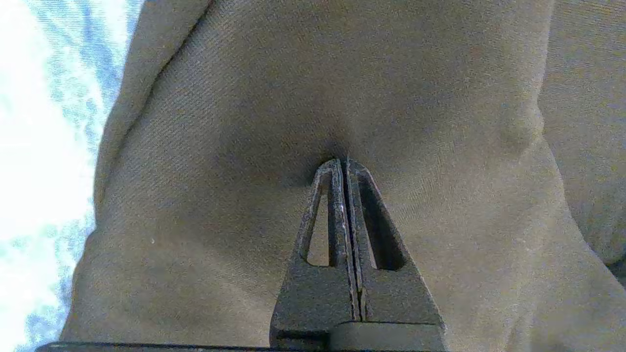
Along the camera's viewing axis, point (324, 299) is 7.6 cm out.
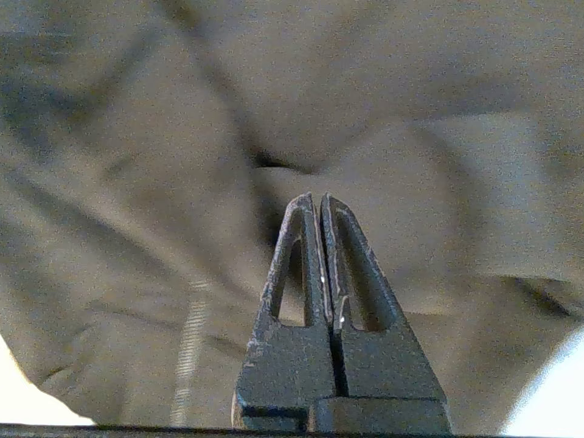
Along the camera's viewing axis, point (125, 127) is 23.8 cm out.
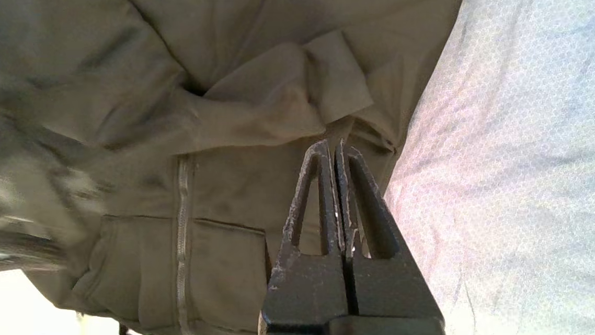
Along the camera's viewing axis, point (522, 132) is 35.2 cm out.
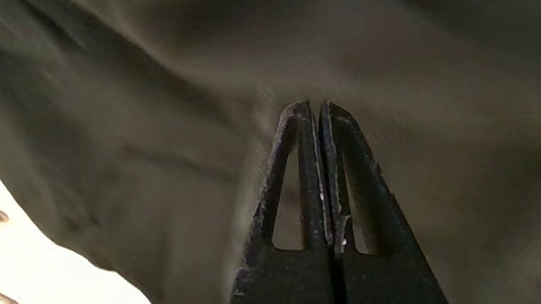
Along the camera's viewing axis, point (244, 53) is 19.9 cm out.
